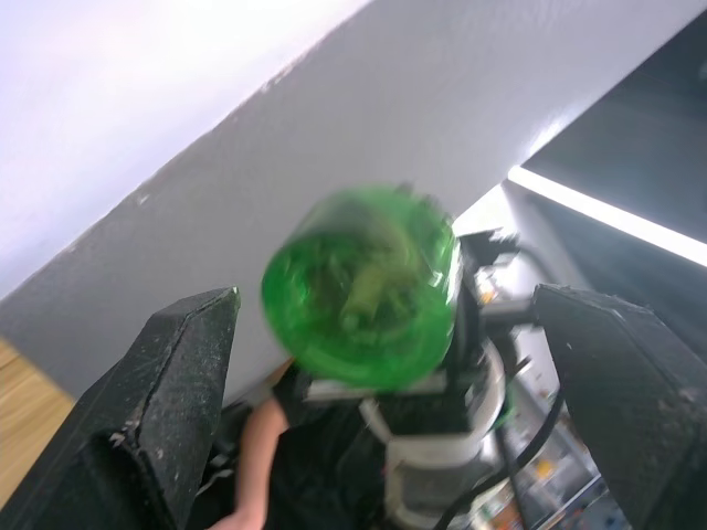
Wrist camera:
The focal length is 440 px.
What depth does the camera see the surface at (630, 453) at? Give it in cm. Answer: 6.6
What depth does the camera see the surface at (181, 361) at? Give it in cm. Answer: 7.0
What depth does the camera see the surface at (684, 484) at? Give it in cm. Answer: 6.1
What depth does the camera see the surface at (467, 189) at? Give it in cm. Answer: 81.1
What depth does the camera see the surface at (450, 308) at? Give it in cm. Answer: 8.6
What depth does the camera see the surface at (493, 112) at? Give it in cm. Answer: 76.4
What's the camera depth reading for the surface at (90, 213)? Give it in cm. Answer: 59.7
